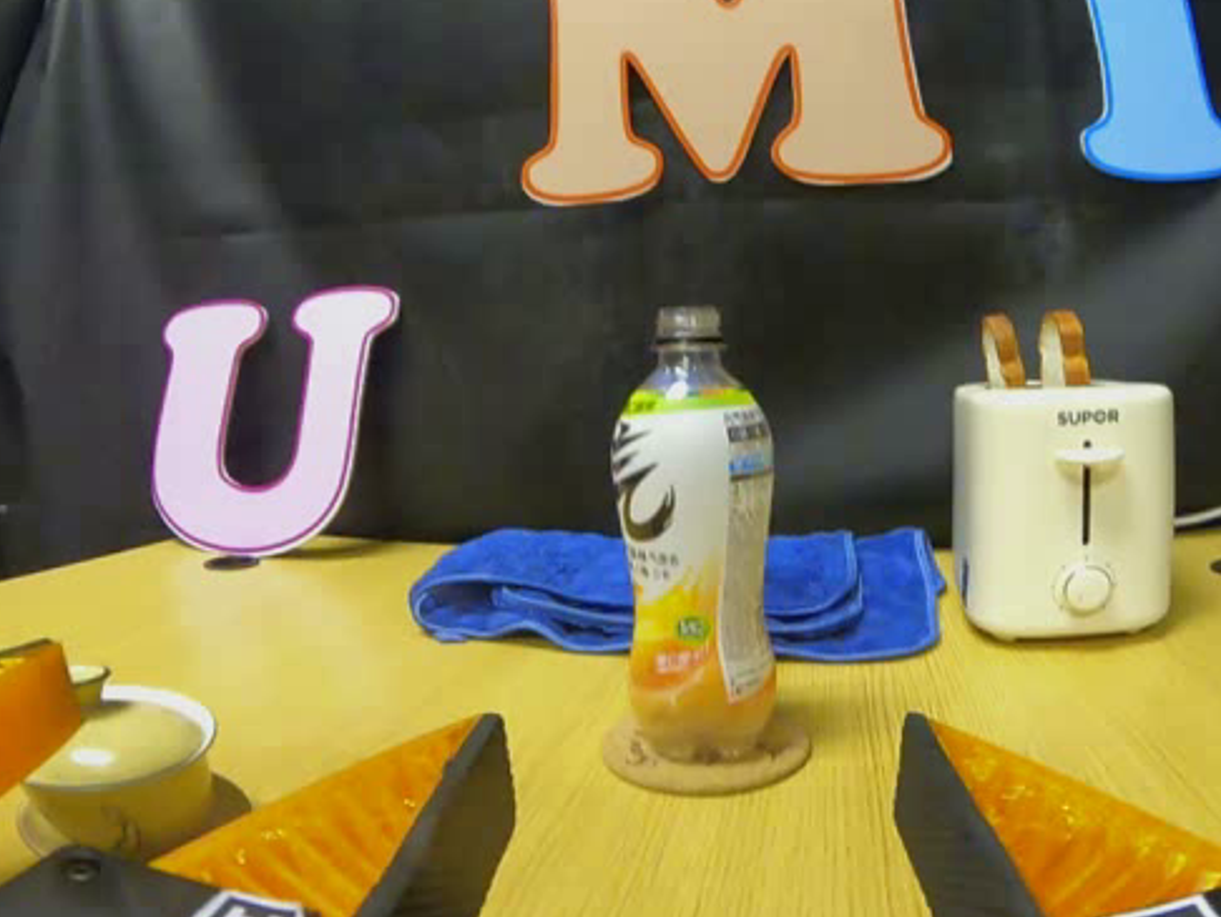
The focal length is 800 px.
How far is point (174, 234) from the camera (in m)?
0.72
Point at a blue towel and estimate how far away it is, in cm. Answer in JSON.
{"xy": [528, 581], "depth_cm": 50.5}
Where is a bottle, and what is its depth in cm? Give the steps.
Location: (694, 468)
Edges: (625, 534), (768, 533)
Apparent size = sqrt((768 - 625)^2 + (534 - 533)^2) = 143 px
Real size ≈ 5.8 cm
Distance from the camera = focal length * real size / apparent size = 800 * 5.8 / 143 = 32.4 cm
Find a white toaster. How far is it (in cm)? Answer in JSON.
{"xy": [1063, 448], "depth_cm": 43.1}
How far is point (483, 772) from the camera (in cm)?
12.3
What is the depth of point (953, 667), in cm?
42.8
